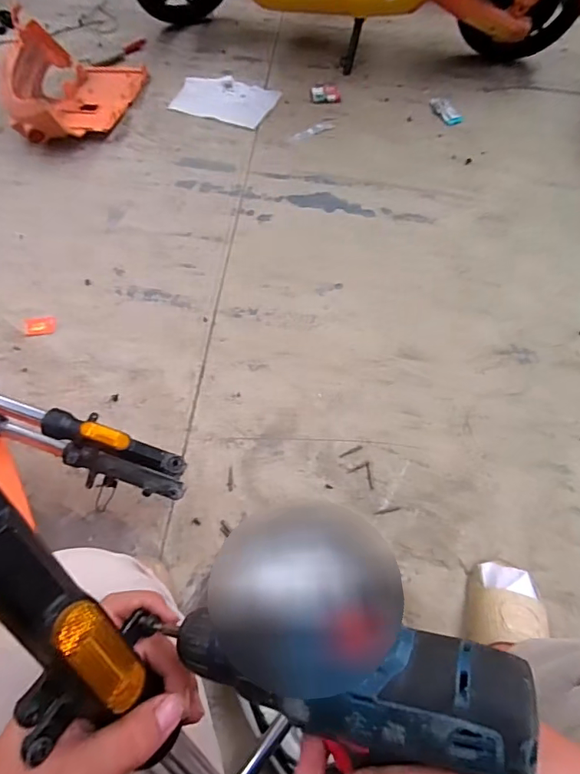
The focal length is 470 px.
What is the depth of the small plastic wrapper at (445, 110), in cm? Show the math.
Endpoints: (433, 98), (456, 125)
Actual size ≈ 10.5 cm
Size in the image = √((456 - 433)² + (125 - 98)²) = 35 px
Depth = focal length × actual size / size in the image = 470 × 10.5 / 35 = 141.0 cm
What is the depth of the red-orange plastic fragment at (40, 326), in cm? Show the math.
Endpoints: (23, 328), (56, 325)
Actual size ≈ 7.6 cm
Size in the image = √((56 - 23)² + (328 - 325)²) = 33 px
Depth = focal length × actual size / size in the image = 470 × 7.6 / 33 = 108.2 cm
